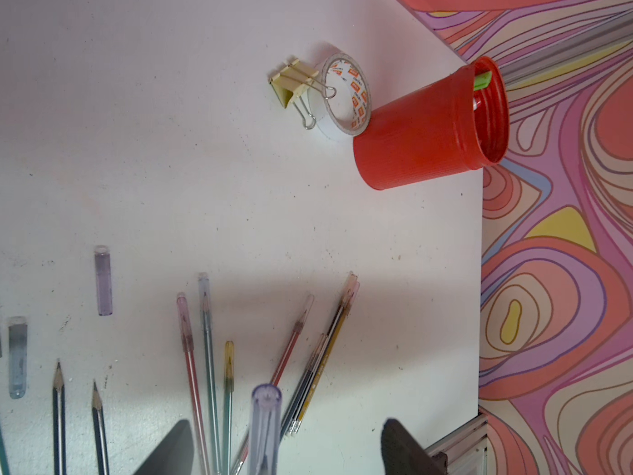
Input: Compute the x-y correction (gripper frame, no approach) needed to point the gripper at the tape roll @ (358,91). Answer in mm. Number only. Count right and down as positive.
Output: 97, -98
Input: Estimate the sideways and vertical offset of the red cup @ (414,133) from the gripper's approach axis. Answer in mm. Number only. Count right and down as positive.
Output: 150, -55
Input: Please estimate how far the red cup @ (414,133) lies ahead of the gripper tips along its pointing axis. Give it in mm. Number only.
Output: 321
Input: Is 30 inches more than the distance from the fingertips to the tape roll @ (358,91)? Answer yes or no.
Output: Yes
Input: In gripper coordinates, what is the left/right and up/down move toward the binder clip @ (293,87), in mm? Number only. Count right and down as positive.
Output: 7, -100
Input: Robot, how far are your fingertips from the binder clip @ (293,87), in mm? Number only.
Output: 333
